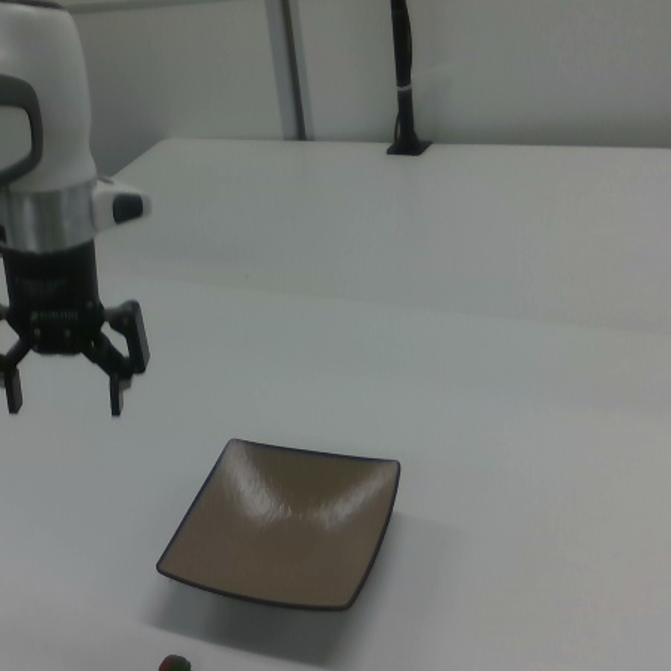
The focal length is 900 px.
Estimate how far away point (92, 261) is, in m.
0.744
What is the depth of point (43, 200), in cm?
68.1
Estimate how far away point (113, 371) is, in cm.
77.7
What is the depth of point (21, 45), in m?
0.629
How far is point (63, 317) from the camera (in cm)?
75.9
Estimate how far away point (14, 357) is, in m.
0.774
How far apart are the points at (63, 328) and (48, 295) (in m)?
0.041
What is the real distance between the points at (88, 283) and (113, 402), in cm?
11.6
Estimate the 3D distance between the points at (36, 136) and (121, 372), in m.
0.225
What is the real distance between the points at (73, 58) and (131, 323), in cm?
21.7
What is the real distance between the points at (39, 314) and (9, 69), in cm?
21.4
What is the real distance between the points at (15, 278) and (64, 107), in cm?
14.6
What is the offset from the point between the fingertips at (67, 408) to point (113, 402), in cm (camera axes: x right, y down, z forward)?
4.4, -0.7, -2.0
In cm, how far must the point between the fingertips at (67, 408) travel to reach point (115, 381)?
6.1
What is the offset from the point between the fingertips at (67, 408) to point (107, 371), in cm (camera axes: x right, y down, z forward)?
4.1, -3.5, -3.5
